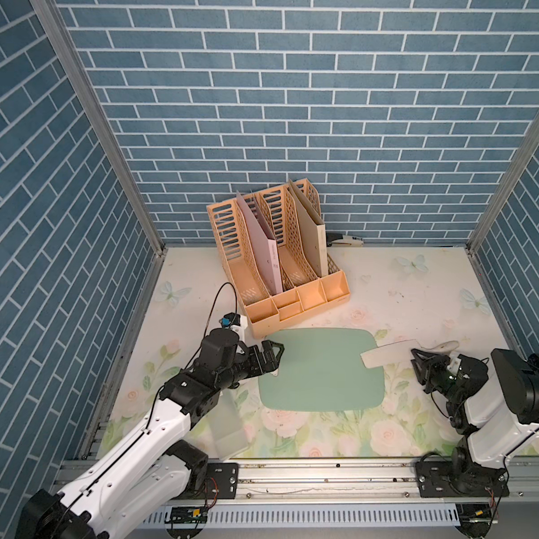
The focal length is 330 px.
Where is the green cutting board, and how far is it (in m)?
(318, 370), 0.927 m
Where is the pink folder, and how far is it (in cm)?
(265, 246), 83.4 cm
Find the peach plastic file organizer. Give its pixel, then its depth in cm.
(272, 241), 82.4 cm
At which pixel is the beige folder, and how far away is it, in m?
(315, 227), 0.868 m
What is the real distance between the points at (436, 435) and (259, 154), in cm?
90.6
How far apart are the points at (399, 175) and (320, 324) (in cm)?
53.2
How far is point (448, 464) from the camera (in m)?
0.768
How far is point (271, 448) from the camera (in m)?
0.801
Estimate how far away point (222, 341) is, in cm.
61.3
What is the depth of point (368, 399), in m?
0.883
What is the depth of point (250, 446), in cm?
79.9
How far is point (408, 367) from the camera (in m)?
0.935
